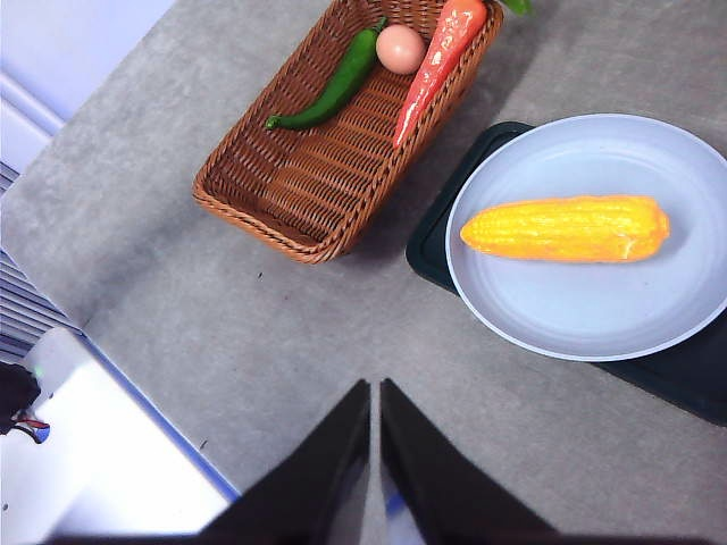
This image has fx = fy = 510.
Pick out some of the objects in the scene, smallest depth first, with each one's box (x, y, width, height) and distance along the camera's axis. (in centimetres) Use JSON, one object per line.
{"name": "black tray", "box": [407, 121, 320, 305], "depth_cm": 32.0}
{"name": "yellow corn cob", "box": [460, 195, 209, 67], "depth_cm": 33.0}
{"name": "light blue plate", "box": [446, 115, 281, 246], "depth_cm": 35.8}
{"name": "red chili pepper", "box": [393, 0, 94, 148], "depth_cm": 43.4}
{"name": "pink egg", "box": [376, 25, 50, 49], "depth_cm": 49.1}
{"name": "brown wicker basket", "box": [193, 0, 309, 263], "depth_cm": 50.1}
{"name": "green chili pepper", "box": [266, 17, 120, 112], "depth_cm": 52.0}

